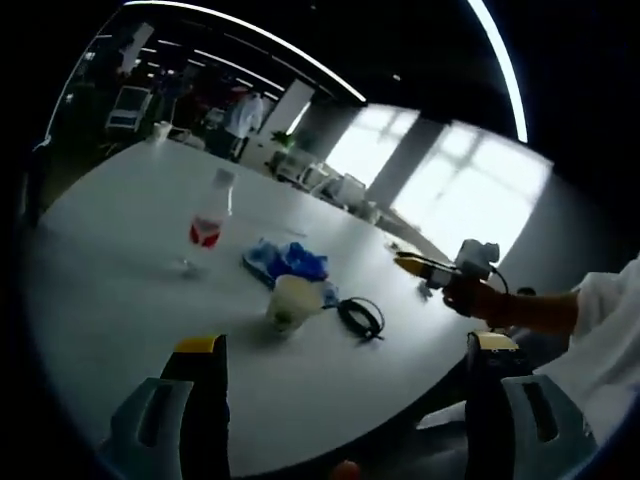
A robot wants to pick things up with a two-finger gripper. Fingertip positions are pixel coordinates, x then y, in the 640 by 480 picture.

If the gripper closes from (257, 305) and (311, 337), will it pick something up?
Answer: No

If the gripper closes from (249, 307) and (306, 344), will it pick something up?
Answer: No

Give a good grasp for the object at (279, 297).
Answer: [[266, 288], [316, 321]]

